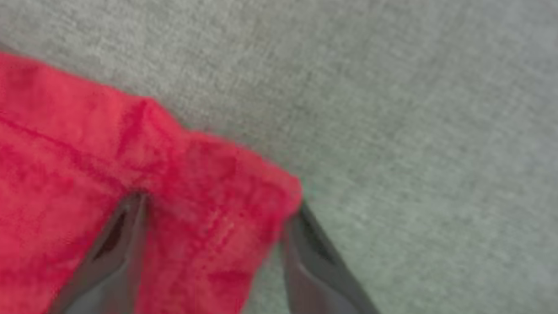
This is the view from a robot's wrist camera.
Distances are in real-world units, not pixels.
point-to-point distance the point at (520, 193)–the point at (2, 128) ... 124 mm.
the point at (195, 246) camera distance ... 95 mm.
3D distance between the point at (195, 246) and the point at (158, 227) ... 10 mm.
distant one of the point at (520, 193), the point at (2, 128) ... The point at (520, 193).
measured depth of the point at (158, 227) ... 94 mm.
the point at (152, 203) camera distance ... 93 mm.
